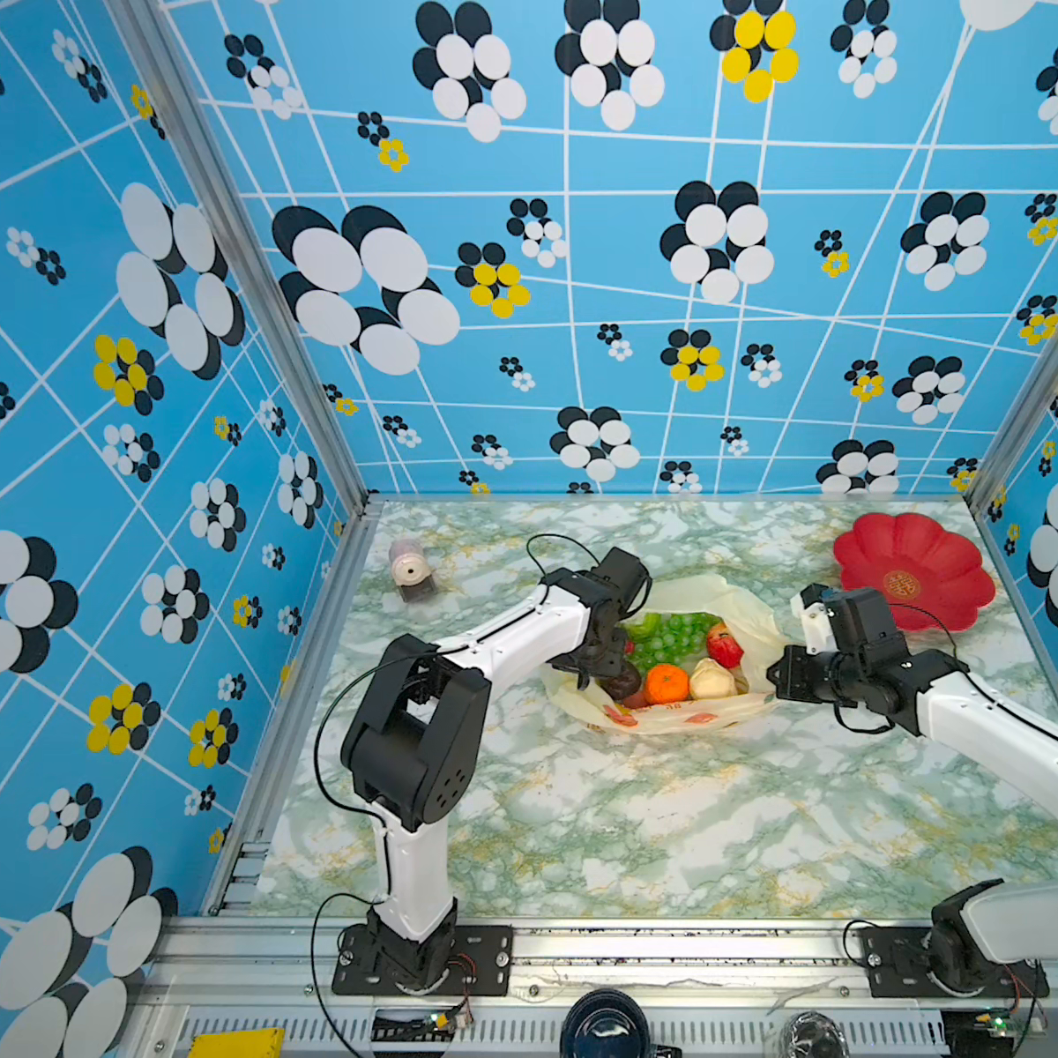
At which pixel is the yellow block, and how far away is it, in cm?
(245, 1042), 69.5 cm
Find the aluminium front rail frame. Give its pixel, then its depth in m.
(712, 994), 0.737 m
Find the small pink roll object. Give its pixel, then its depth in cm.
(410, 562), 102.9 cm
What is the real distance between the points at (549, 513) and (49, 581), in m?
0.719
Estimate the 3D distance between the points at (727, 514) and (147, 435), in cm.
87.2
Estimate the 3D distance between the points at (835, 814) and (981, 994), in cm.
23.5
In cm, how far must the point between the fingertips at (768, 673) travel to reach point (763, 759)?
12.7
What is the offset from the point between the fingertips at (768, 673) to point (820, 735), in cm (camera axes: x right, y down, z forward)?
8.3, 9.7, 4.0
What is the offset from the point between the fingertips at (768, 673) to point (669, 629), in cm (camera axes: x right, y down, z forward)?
-12.8, -4.9, 10.2
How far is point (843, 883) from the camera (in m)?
0.809
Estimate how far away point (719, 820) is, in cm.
85.6
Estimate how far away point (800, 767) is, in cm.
90.1
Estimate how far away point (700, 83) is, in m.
0.766
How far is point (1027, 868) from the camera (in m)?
0.816
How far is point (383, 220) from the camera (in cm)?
87.8
